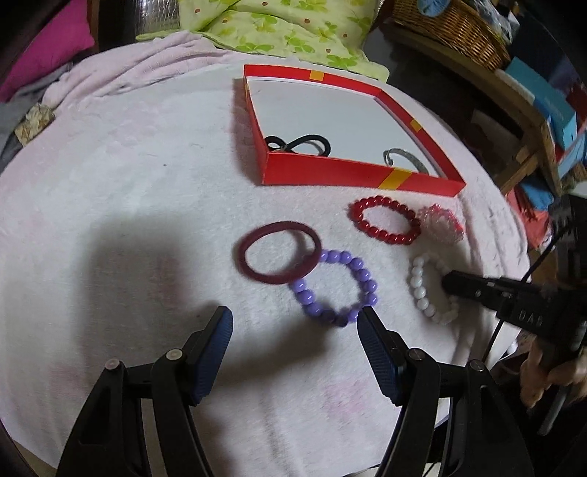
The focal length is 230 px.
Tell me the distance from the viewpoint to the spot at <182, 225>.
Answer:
14.4cm.
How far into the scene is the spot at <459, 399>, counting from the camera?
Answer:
5.2cm.
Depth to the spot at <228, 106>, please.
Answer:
23.1cm.
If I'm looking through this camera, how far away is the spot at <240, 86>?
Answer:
27.0cm.
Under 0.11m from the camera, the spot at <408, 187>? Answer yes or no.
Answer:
No.
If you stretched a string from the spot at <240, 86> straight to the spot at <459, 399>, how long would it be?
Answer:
40.3cm.
